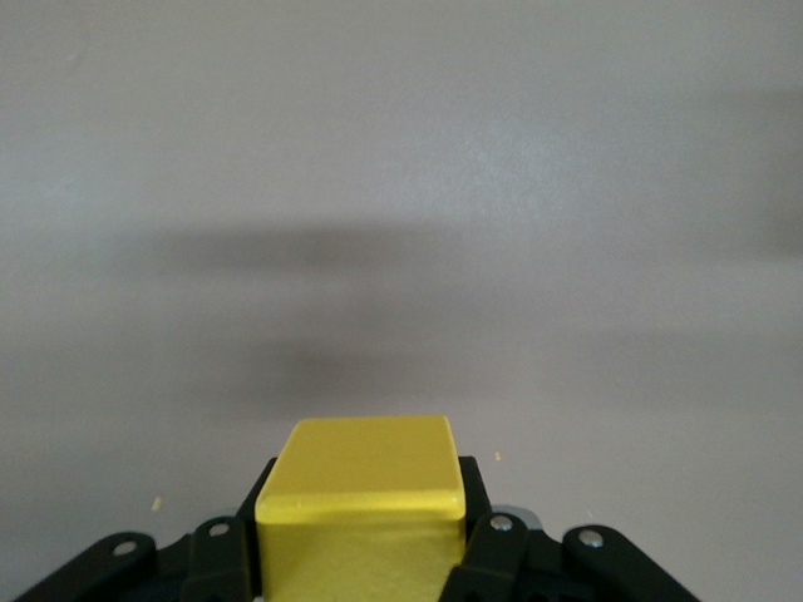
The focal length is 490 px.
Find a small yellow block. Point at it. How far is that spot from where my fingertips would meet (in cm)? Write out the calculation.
Where the fingertips would meet: at (372, 479), depth: about 16.4 cm
Small yellow block: at (360, 508), depth: about 11.4 cm
Ahead = object depth - fingertip depth = 11.4 - 16.4 = -5.0 cm
Right of the fingertips: about 0.0 cm
Down from the fingertips: about -1.1 cm
Total distance = sqrt(ahead^2 + right^2 + down^2) = sqrt((-5.0)^2 + 0.0^2 + (-1.1)^2) = 5.1 cm
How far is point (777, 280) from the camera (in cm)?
31.3
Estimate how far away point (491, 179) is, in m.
0.303
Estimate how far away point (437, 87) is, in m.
0.294
